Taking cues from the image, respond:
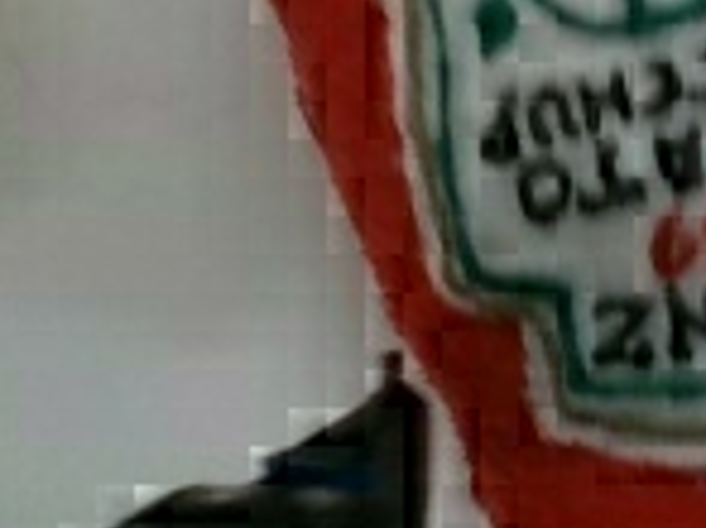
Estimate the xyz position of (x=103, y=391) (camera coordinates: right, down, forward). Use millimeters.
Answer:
(-31, 16, 186)

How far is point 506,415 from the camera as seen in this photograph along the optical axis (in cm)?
14.8

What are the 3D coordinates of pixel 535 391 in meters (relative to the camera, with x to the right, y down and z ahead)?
(0.018, 0.013, 0.148)

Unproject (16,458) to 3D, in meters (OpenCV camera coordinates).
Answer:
(-0.041, 0.024, 0.188)

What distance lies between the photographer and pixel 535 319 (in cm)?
14.7

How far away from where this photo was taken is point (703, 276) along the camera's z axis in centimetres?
14.2

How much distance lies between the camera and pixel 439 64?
5.65 inches

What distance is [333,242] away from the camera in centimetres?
18.7

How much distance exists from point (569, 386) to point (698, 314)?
15mm

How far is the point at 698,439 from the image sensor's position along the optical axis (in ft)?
0.478

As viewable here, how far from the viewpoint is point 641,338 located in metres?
0.145

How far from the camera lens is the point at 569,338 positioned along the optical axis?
146mm

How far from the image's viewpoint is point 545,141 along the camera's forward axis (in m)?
0.143
